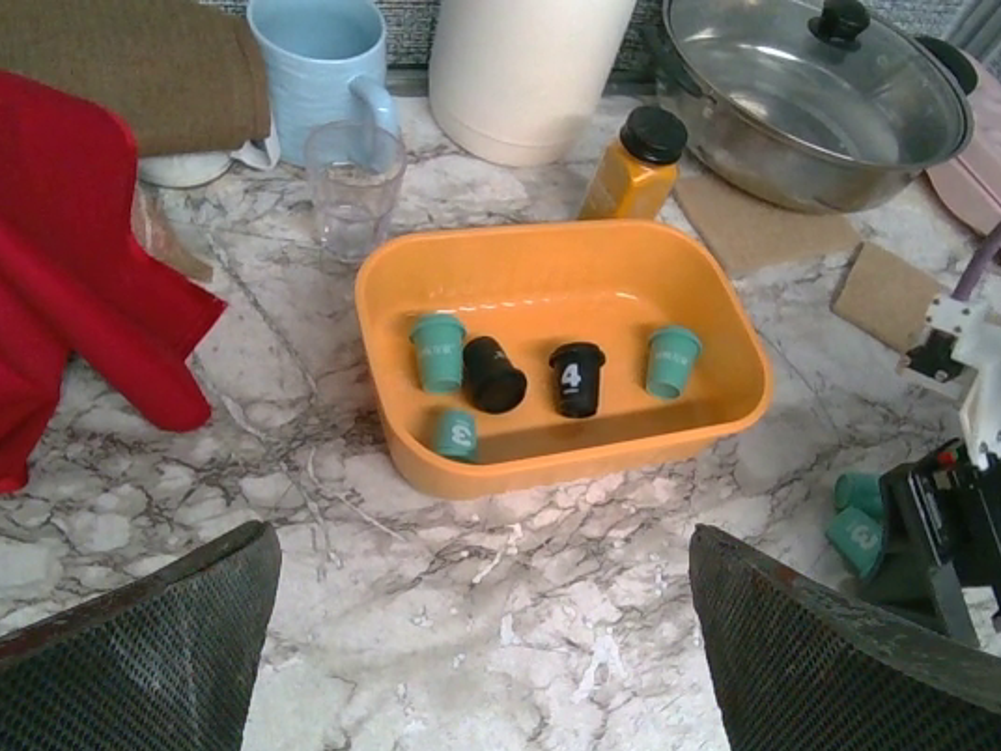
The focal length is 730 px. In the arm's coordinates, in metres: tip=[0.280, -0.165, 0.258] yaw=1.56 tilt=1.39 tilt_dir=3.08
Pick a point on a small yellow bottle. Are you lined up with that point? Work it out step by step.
Small yellow bottle: pixel (632, 185)
Going straight down, the gripper lands at: (365, 725)
Error right in the picture ≈ 0.145 m
Error up in the picture ≈ 0.334 m
Picture right, in the arm's axes = (cos(yaw), sin(yaw)) = (cos(1.56), sin(1.56)) = (0.011, 1.000)
Picture up, in the arm's axes = (-sin(yaw), cos(yaw)) = (-1.000, 0.011)
Move = error right * picture right + error up * picture up = 0.145 * (0.011, 1.000) + 0.334 * (-1.000, 0.011) = (-0.332, 0.149) m
Goal = tip + move = (0.280, -0.165) + (-0.332, 0.149) = (-0.052, -0.016) m
Distance to move = sqrt((-0.332)^2 + 0.149^2) = 0.364 m
Lined up (within 0.02 m)? 0.364 >= 0.02, so no
